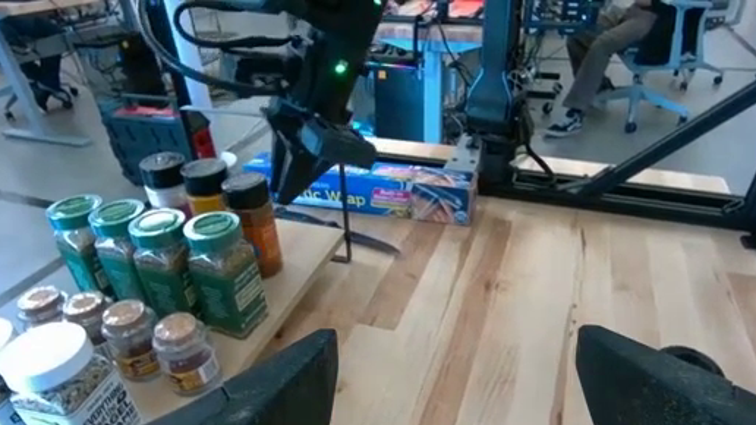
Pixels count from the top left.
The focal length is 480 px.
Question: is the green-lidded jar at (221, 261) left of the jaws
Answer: Yes.

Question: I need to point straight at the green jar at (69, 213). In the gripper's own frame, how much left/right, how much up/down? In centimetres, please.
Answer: Left by 30.5 cm; down by 3.9 cm.

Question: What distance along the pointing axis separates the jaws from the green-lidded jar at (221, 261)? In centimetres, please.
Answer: 26.6 cm.

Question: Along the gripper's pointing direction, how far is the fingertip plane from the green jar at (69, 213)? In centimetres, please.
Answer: 30.0 cm.

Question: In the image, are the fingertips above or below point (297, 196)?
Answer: Below.

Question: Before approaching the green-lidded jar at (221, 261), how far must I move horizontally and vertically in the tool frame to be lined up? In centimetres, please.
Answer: Left by 16.3 cm; down by 7.1 cm.

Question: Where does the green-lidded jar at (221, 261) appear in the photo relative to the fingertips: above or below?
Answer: Above.

